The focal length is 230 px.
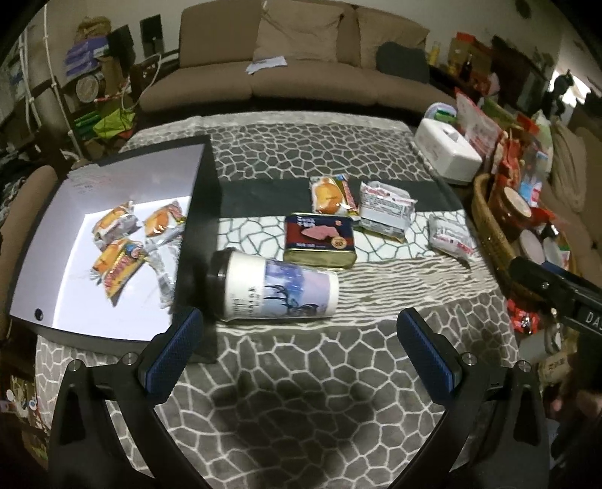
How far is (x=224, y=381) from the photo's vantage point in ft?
0.710

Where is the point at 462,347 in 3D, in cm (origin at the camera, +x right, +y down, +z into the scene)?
(23.3, 15.0, 24.5)

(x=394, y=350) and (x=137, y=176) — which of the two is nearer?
(x=394, y=350)

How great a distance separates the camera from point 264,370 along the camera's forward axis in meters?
0.229

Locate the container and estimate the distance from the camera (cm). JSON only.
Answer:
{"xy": [112, 176], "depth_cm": 29.5}

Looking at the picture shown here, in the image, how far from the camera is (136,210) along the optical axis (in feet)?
1.146

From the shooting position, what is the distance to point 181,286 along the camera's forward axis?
165 mm

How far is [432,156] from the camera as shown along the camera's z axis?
0.459 m

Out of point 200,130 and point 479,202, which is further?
point 200,130

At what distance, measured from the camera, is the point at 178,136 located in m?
0.503

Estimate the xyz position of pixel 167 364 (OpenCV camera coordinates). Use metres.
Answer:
(-0.050, 0.047, 0.069)

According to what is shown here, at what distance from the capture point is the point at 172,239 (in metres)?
0.278

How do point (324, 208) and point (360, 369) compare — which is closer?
point (360, 369)

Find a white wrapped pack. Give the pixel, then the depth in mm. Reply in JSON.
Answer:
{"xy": [383, 207], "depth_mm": 322}

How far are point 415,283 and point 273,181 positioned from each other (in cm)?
29.4

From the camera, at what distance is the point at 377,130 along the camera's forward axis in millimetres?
573

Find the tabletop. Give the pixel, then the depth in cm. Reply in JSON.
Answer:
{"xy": [301, 394], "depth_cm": 21.5}

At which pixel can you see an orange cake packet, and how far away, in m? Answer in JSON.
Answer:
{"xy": [331, 196], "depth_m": 0.349}

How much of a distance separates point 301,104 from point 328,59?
55.2cm

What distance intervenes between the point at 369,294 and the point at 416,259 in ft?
0.346

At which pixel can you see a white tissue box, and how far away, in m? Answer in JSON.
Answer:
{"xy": [447, 150], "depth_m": 0.405}

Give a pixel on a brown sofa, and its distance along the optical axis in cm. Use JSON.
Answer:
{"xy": [285, 56], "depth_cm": 108.5}

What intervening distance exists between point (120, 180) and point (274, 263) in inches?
12.66
